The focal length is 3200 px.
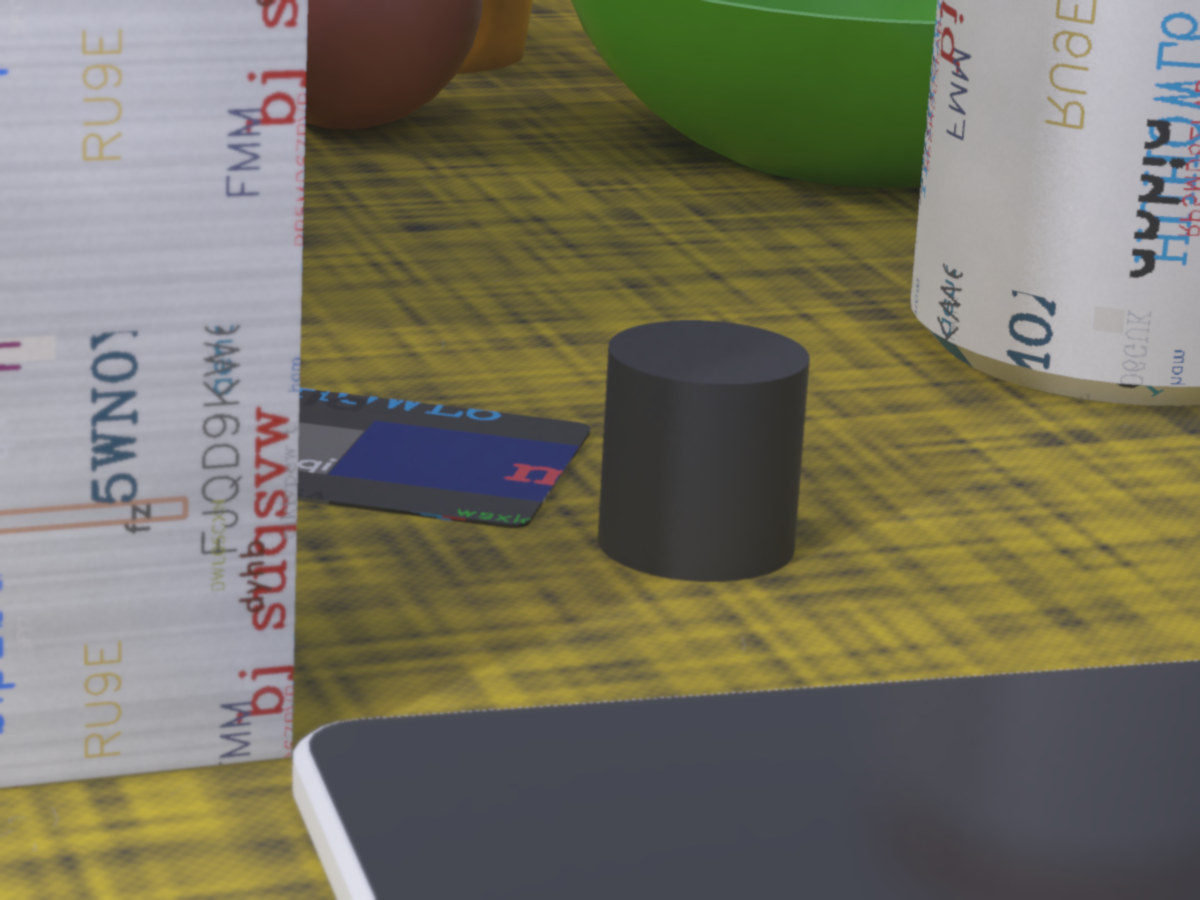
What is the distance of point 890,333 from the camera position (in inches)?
25.57

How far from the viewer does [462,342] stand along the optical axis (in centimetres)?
62.9

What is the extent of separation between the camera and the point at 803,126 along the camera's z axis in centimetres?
72.3

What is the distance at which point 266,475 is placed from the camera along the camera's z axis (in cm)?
43.3

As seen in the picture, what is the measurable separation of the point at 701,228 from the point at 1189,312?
0.144m

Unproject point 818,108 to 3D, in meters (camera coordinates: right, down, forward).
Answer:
(0.049, -0.077, 0.716)

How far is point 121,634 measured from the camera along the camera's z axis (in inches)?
17.06

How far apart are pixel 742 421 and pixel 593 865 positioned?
0.121 m

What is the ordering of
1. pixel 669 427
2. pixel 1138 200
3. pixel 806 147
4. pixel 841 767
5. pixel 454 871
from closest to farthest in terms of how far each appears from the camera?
pixel 454 871 < pixel 841 767 < pixel 669 427 < pixel 1138 200 < pixel 806 147

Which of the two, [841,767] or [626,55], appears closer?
[841,767]

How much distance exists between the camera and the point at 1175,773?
0.441 metres

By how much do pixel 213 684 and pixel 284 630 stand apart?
12 millimetres

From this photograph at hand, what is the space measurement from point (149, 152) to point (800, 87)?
321 mm

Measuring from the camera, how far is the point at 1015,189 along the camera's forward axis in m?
0.606

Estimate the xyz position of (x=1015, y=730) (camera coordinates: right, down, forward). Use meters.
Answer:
(0.059, 0.040, 0.452)

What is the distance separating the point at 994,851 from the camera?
416 mm

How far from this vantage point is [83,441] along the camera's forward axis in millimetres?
422

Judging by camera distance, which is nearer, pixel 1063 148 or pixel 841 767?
pixel 841 767

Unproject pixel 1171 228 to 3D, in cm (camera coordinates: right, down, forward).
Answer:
(10.7, -4.1, 59.7)

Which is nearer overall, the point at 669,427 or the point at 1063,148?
the point at 669,427

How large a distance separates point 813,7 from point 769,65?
129mm

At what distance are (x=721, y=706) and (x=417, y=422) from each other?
0.143m

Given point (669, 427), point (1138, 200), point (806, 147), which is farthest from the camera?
point (806, 147)
